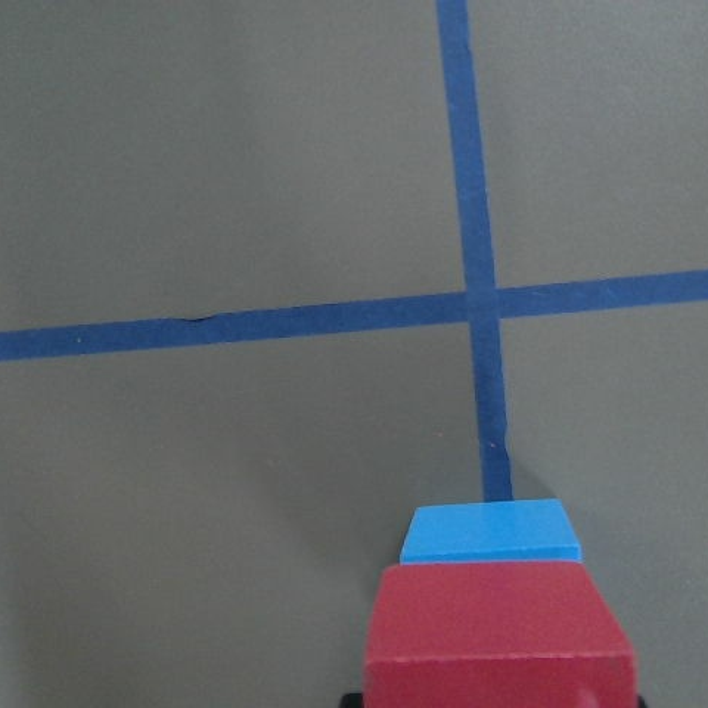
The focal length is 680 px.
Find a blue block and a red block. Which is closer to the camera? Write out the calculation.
Blue block: at (491, 533), depth ≈ 19.8 cm
Red block: at (496, 636), depth ≈ 13.5 cm
Depths: 13.5 < 19.8
Closer to the camera: red block
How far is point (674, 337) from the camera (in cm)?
22.5
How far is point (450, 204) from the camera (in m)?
0.226
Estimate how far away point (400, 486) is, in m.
0.232
